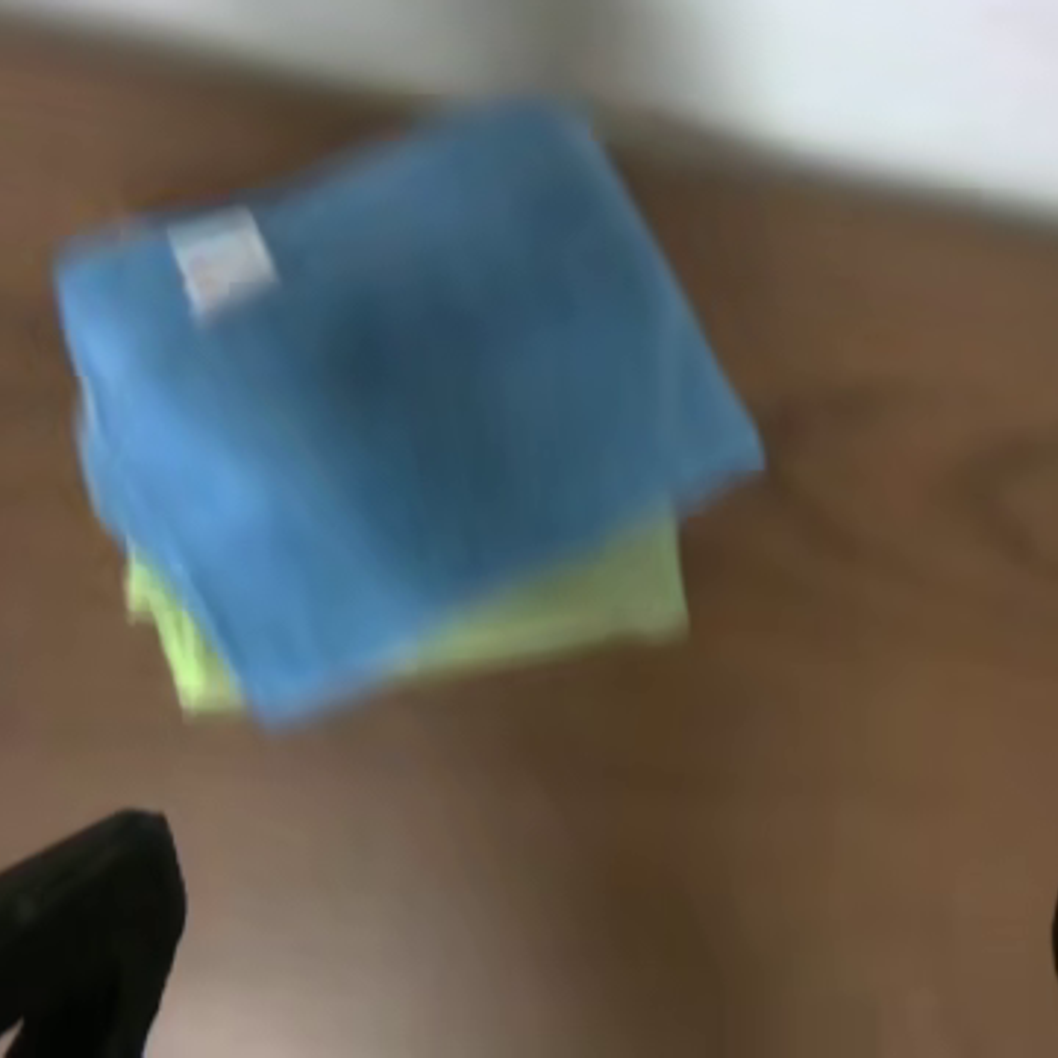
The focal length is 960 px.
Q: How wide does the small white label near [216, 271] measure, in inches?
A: 0.8 in
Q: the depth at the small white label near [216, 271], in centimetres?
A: 22.4 cm
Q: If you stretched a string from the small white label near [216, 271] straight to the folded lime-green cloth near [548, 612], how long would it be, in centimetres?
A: 12.3 cm
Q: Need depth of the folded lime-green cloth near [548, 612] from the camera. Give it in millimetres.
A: 274 mm
